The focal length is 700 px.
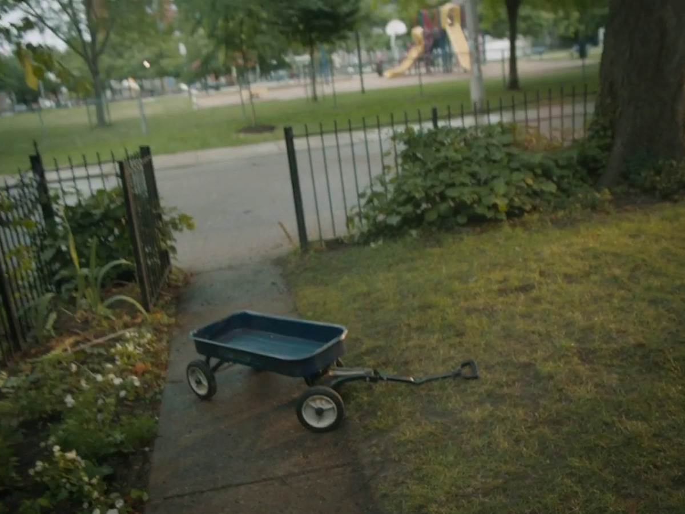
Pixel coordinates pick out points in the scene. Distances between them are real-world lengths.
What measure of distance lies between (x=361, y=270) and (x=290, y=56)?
17.1m

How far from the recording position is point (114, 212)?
6469 mm

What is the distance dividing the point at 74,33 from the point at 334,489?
30.8 ft

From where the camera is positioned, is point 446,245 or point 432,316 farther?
point 446,245

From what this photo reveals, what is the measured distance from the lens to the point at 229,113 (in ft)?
77.5

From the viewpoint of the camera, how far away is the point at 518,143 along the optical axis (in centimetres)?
826

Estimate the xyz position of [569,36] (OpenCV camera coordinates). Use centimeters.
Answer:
(1319, -1283, 4080)

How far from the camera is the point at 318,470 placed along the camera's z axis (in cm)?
349

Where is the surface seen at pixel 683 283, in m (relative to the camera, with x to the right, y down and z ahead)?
(2.50, 0.19, 5.17)

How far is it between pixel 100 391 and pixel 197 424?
0.84 meters

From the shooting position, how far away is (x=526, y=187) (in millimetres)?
7473

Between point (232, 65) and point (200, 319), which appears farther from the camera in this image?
point (232, 65)

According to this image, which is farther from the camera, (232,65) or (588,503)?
(232,65)

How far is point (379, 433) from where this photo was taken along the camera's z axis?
12.2 ft

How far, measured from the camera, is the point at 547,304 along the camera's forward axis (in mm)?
5127

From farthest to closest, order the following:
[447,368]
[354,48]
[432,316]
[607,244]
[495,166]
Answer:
1. [354,48]
2. [495,166]
3. [607,244]
4. [432,316]
5. [447,368]

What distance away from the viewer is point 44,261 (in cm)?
631

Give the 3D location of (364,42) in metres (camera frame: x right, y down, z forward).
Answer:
(1.09, -10.71, 34.76)

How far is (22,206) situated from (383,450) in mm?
4097

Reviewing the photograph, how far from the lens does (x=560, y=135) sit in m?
9.86

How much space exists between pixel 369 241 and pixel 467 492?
15.2 ft

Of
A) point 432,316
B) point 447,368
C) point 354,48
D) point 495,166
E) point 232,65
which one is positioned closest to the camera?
point 447,368

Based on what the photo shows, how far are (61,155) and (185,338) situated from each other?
42.2ft
